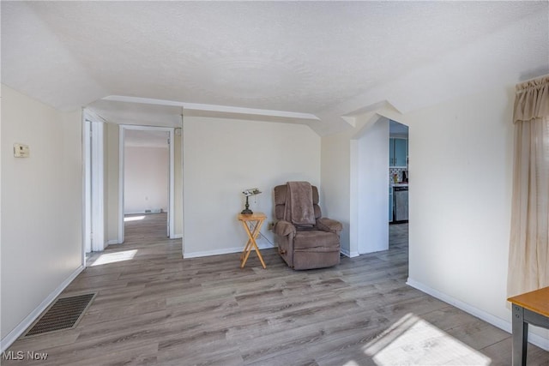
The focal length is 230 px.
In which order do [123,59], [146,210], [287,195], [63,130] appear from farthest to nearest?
[146,210] > [287,195] > [63,130] > [123,59]

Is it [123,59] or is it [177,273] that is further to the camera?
[177,273]

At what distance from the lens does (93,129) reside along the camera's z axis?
4.04 meters

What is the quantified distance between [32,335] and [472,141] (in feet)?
13.7

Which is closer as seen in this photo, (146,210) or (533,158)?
(533,158)

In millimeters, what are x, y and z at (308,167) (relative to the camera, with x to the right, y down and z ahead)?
(655, -298, 4535)

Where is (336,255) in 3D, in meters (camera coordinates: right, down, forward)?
(0.88, 1.04, 3.34)

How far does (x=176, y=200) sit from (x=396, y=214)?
5494 millimetres

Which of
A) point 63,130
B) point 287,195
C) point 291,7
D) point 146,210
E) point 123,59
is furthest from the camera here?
point 146,210

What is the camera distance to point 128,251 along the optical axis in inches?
161

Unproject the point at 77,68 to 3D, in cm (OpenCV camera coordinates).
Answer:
(-180, -105, 215)

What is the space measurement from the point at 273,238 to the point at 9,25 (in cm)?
389

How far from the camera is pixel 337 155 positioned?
4121mm

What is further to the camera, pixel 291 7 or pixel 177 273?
pixel 177 273

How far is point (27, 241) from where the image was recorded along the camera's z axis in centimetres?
207

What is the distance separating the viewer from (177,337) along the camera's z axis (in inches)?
75.6

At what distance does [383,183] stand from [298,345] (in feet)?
10.4

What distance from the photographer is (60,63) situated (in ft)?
6.46

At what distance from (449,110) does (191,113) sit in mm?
3318

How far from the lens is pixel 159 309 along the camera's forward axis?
2.33 meters

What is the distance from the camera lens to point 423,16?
4.85 ft

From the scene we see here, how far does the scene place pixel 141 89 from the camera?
109 inches

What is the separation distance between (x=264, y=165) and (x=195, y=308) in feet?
8.35
